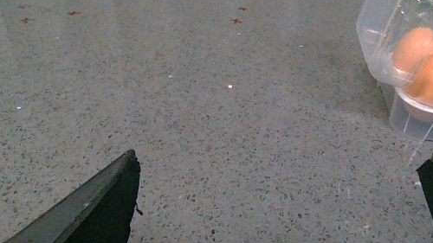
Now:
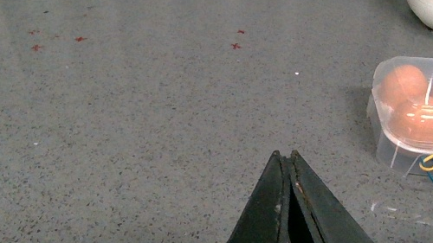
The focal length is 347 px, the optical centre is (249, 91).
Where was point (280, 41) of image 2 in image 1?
[282, 17]
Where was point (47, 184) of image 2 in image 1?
[28, 146]
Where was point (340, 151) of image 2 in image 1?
[350, 118]
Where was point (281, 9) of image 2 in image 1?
out of view
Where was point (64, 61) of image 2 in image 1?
[55, 33]
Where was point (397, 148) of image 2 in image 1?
[410, 113]
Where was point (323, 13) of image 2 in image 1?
out of view
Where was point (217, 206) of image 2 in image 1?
[216, 169]
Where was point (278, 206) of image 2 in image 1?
on the gripper
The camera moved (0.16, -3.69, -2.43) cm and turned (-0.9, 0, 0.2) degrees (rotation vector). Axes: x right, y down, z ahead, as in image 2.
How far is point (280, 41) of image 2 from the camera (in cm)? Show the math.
Same point in image 1: (282, 17)
Lens distortion: small
Corrected for the turn = (282, 17) rotated by (0.9, 0, -0.2) degrees = (282, 11)
Parallax in y = 11 - 41 = -30 px
Pixels from centre = 11 - 91 = -80 px
Depth = (focal length * move down - pixels from centre * move ahead) / parallax = (347 * (-3.69) - (-80) * (-2.43)) / (-30) = (-1280.43 - 194.4) / (-30) = -1474.83 / (-30) = 49.2 cm
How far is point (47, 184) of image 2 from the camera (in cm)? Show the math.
Same point in image 1: (28, 146)
Lens distortion: small
Corrected for the turn = (28, 146) rotated by (0.9, 0, -0.2) degrees = (29, 141)
Parallax in y = 141 - 184 = -43 px
Pixels from centre = 141 - 91 = 50 px
Depth = (focal length * move down - pixels from centre * move ahead) / parallax = (347 * (-3.69) - 50 * (-2.43)) / (-43) = (-1280.43 - (-121.5)) / (-43) = -1158.93 / (-43) = 27.0 cm
